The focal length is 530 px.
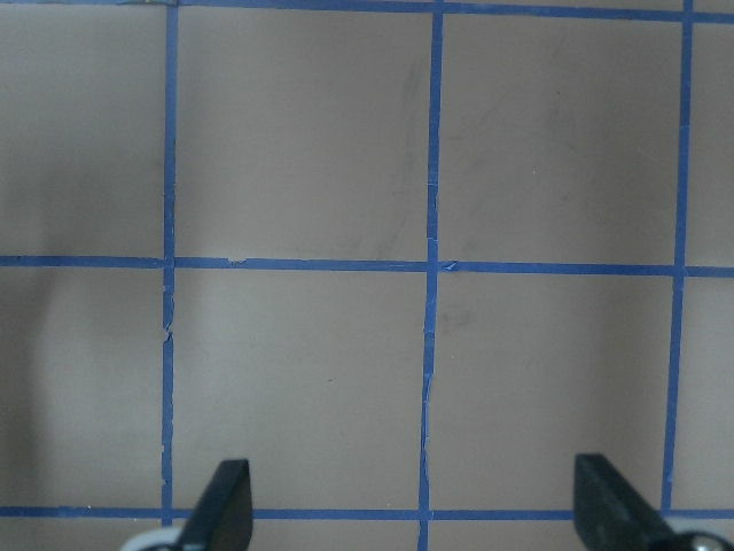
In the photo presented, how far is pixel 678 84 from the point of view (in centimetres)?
49.9

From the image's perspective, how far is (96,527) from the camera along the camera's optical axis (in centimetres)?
49.7

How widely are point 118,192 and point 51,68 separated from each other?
127mm

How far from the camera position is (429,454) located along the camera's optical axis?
50.5 cm

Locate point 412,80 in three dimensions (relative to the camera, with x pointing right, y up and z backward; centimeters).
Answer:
(4.1, 18.2, -49.2)

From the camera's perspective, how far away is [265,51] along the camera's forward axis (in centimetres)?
48.7

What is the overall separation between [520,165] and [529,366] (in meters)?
0.190

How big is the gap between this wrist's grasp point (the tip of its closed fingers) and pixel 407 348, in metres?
0.342

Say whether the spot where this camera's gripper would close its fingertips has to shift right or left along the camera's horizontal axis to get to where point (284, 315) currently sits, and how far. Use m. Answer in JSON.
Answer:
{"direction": "left", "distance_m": 0.090}

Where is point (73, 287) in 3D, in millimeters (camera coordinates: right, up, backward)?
(-271, -9, -488)

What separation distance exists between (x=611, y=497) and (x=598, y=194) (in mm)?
431

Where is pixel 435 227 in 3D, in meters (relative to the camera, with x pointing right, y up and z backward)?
(0.062, 0.047, -0.498)

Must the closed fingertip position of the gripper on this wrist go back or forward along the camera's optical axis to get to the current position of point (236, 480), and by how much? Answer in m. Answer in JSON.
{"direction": "back", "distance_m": 0.027}

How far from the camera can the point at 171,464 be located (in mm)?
497

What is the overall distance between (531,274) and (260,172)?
27.0 centimetres

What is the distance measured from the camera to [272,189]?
0.492m

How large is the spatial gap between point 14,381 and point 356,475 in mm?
329

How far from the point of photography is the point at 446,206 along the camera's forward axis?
0.497m

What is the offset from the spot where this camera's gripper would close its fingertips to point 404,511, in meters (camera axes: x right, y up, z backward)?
(0.022, -0.165, -0.346)

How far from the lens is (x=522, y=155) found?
0.498m

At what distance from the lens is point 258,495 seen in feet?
1.645

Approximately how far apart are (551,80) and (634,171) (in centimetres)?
11.6
